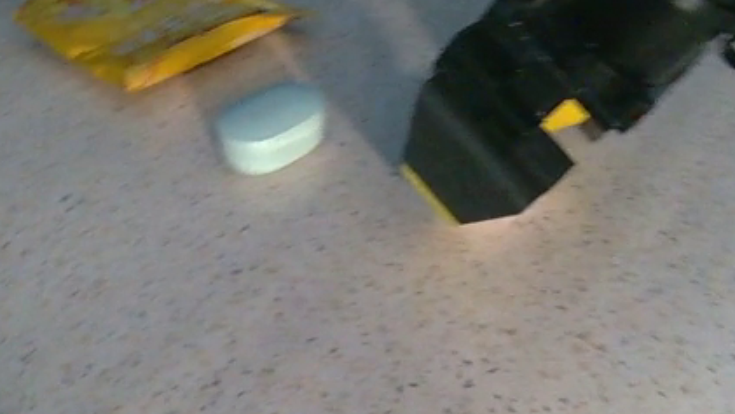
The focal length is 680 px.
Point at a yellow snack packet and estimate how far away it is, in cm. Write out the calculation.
Location: (140, 27)
Opposite edges: (44, 42), (290, 8)
Size in the image = √((290 - 44)² + (42 - 8)²) = 248 px
Real size ≈ 15.2 cm
Distance from the camera = focal length × real size / size in the image = 680 × 15.2 / 248 = 41.7 cm
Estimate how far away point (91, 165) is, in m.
0.36
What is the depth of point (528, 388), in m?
0.26
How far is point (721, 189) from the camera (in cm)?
33.2
